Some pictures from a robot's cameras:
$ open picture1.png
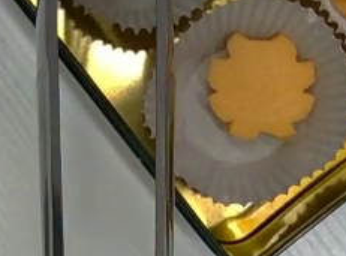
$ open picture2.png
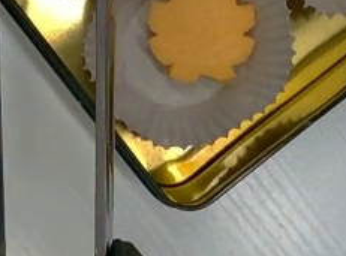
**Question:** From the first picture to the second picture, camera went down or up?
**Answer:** down

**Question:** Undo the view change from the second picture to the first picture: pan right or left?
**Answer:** right

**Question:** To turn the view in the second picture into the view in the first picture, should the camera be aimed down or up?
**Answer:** up

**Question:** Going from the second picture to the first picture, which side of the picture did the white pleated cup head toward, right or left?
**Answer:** right

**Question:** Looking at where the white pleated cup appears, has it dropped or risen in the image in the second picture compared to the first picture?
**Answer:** risen

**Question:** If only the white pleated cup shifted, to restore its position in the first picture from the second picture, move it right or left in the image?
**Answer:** right

